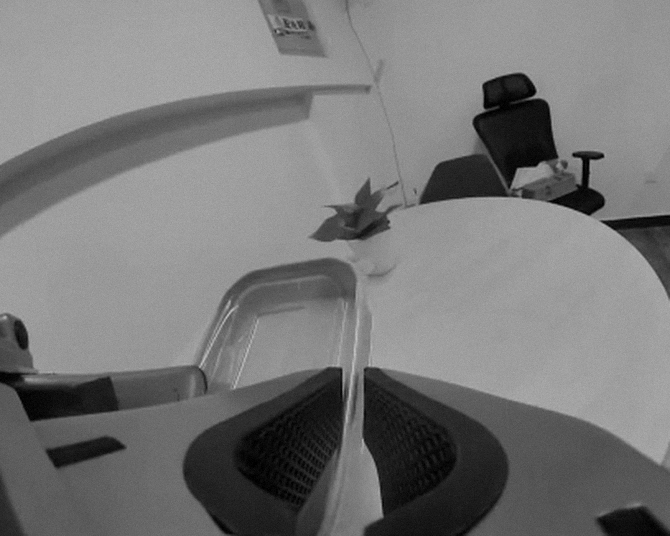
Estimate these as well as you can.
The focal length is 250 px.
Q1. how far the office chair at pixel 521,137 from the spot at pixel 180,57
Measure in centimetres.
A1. 179.2 cm.

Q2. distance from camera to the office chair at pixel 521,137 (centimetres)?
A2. 113.1 cm.

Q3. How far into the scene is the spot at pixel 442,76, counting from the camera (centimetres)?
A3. 126.9 cm.

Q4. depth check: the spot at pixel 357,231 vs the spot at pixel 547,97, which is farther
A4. The spot at pixel 547,97.

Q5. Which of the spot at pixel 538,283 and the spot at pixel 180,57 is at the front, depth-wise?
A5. The spot at pixel 538,283.

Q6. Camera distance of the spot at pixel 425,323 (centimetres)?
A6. 34.5 cm.

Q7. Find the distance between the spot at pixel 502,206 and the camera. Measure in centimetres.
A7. 55.9 cm.

